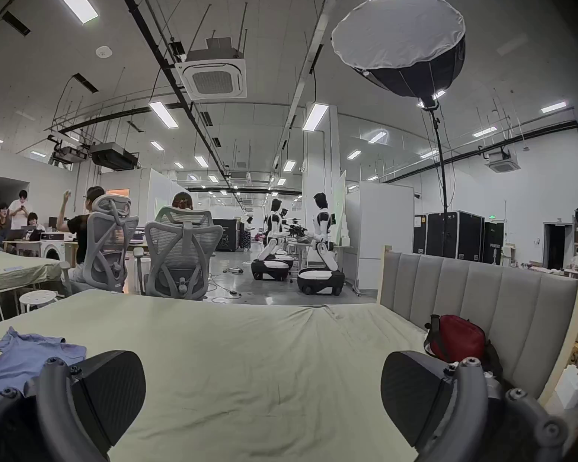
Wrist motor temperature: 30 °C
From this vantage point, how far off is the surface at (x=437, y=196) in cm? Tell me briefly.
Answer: Close to 604 cm.
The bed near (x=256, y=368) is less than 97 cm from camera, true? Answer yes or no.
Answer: Yes.
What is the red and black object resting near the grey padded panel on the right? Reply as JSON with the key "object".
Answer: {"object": "bag"}
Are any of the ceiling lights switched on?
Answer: Yes, they are.
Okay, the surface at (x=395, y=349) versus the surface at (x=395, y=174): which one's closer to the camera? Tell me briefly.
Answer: The surface at (x=395, y=349) is nearer.
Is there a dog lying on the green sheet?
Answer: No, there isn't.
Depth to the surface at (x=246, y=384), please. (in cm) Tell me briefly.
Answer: Close to 47 cm.
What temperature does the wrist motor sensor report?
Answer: The wrist motor sensor reports 30 °C.
